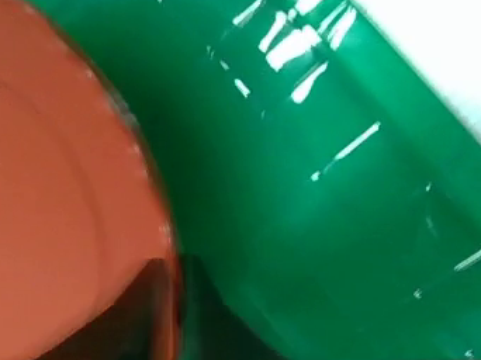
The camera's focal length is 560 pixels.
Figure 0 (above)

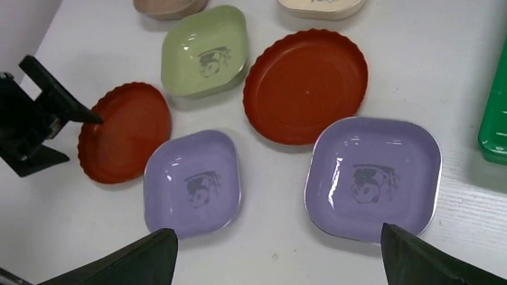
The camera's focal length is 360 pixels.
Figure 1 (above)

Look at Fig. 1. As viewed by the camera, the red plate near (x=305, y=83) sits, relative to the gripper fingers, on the right.
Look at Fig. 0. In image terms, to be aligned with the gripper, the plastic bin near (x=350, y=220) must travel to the left.
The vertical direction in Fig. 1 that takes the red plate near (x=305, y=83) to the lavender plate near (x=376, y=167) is down.
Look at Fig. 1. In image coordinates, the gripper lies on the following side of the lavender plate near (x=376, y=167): left.
